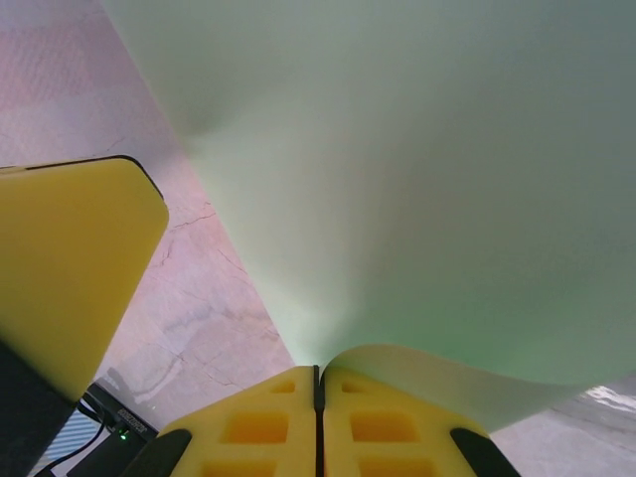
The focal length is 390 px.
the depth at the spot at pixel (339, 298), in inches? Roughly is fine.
Approx. 4 inches
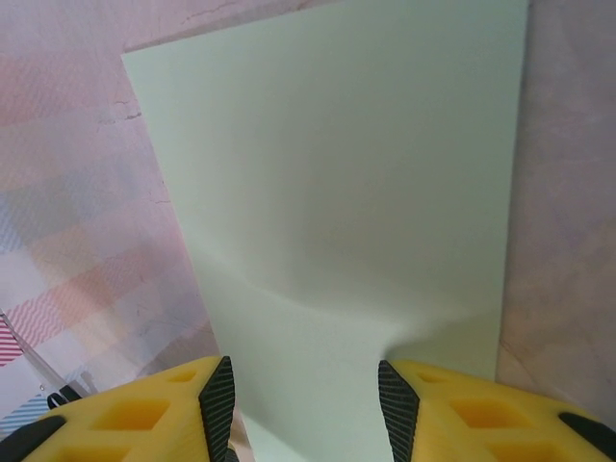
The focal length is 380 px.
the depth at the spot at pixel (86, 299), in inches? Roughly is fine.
Approx. 9 inches
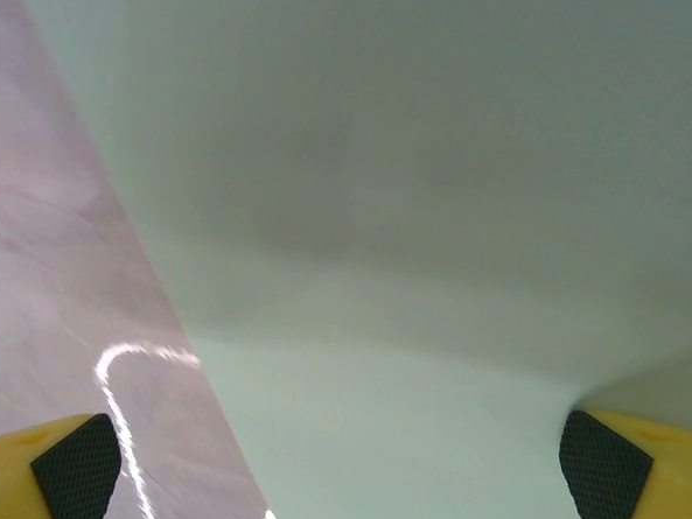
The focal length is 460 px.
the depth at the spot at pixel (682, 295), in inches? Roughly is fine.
Approx. 3 inches
